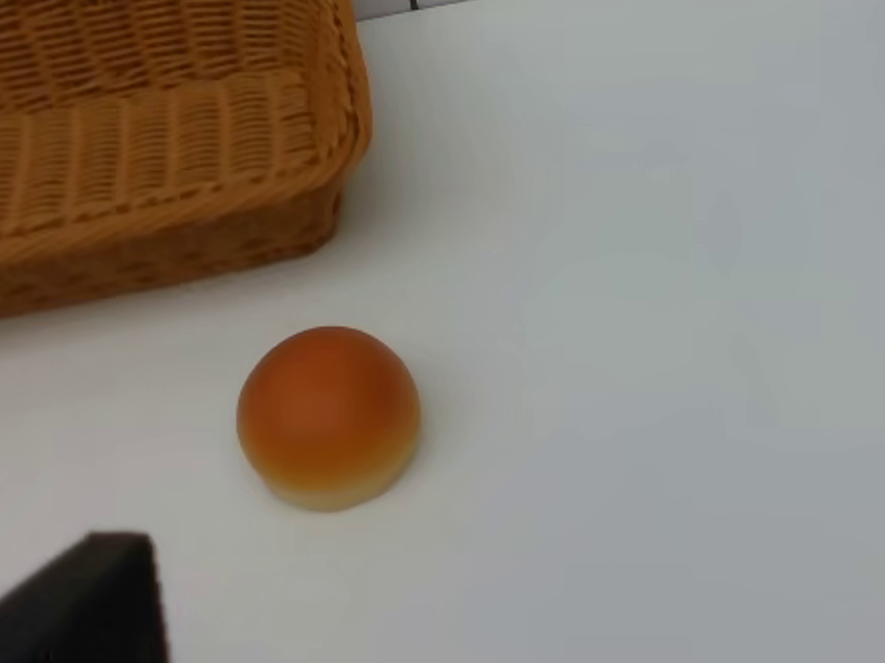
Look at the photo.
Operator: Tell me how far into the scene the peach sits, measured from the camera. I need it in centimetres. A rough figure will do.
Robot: About 44 cm
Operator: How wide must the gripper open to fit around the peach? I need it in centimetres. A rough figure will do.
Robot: About 7 cm
